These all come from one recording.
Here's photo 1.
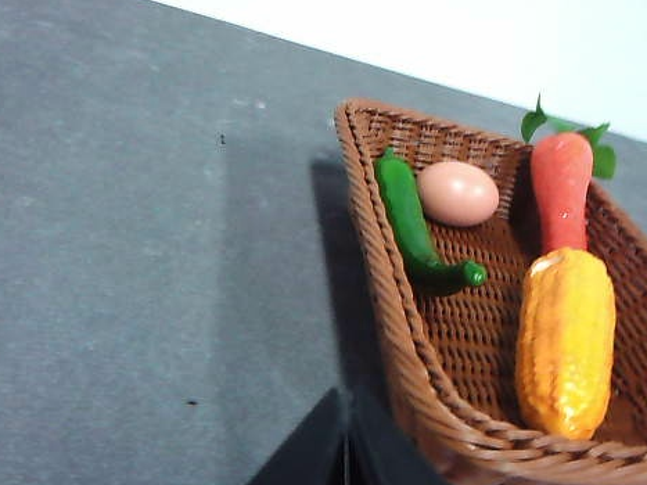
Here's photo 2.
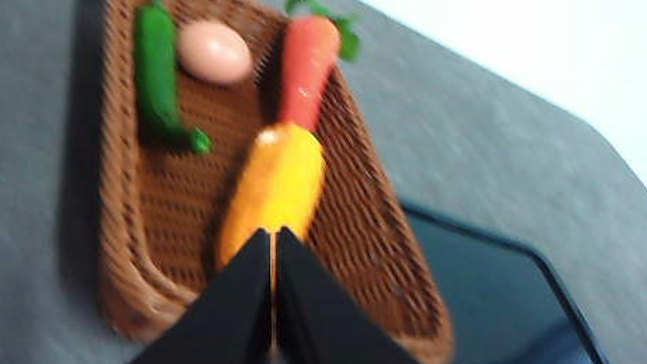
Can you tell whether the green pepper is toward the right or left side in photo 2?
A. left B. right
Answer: A.
